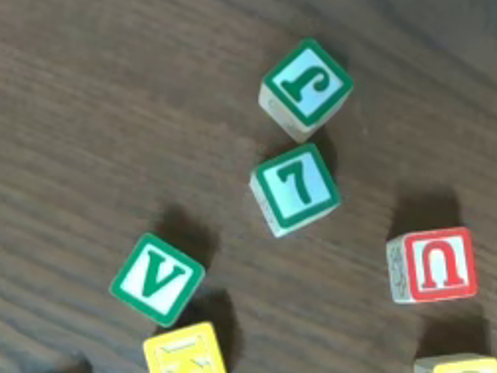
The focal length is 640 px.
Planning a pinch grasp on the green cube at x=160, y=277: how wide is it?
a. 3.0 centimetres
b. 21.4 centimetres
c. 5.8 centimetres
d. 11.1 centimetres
a.
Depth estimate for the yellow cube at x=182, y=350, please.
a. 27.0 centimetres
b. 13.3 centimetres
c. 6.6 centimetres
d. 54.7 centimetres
a.
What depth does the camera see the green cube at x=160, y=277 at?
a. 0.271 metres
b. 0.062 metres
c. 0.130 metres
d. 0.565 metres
a.
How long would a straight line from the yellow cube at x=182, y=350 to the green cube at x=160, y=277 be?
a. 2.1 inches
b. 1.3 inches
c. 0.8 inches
b.
